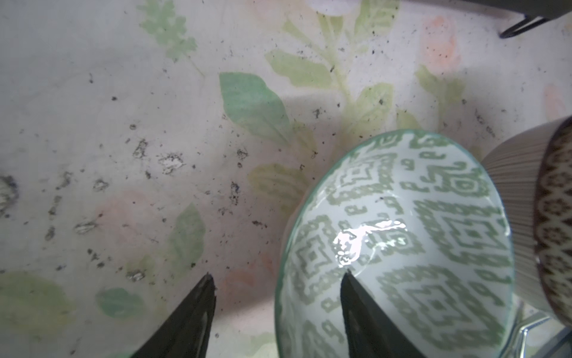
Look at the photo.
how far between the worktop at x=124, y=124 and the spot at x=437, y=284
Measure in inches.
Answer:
approximately 7 in
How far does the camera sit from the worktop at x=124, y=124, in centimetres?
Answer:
approximately 10 cm
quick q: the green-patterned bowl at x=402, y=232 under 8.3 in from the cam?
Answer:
yes
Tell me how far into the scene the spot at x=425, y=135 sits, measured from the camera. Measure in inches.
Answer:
approximately 3 in
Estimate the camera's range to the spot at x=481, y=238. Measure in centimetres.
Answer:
approximately 10 cm
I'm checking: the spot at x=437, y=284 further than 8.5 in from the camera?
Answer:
no
